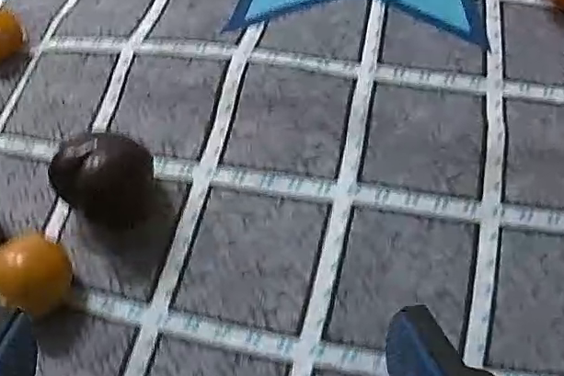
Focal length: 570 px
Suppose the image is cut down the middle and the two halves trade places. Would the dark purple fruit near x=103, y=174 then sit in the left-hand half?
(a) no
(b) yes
(a) no
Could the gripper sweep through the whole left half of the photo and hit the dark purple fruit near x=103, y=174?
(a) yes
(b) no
(a) yes
